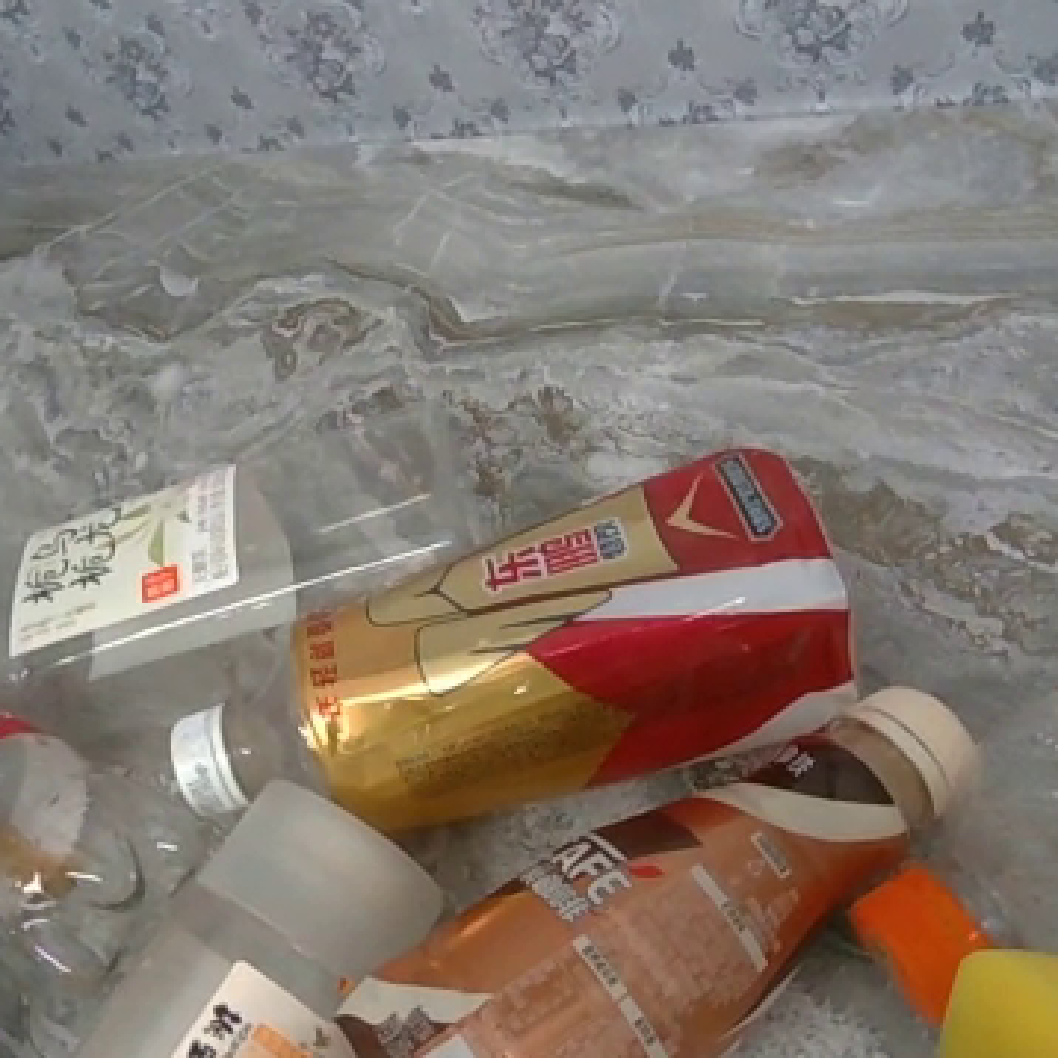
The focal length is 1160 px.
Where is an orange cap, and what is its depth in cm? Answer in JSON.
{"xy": [914, 926], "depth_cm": 24.2}
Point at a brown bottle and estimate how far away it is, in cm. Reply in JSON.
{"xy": [554, 1015], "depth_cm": 23.5}
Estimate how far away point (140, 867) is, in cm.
30.7
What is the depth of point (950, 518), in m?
0.341
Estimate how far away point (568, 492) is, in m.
0.394
